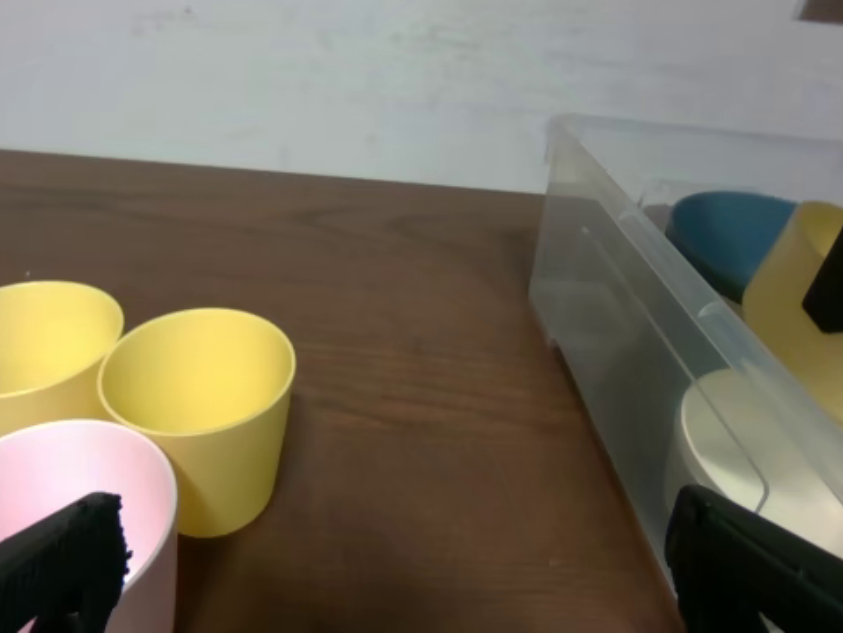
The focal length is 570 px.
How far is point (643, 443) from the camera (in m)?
0.281
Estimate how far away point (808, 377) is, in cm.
21.8
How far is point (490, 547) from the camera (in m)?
0.275
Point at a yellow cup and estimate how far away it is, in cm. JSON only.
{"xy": [199, 370], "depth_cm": 27.4}
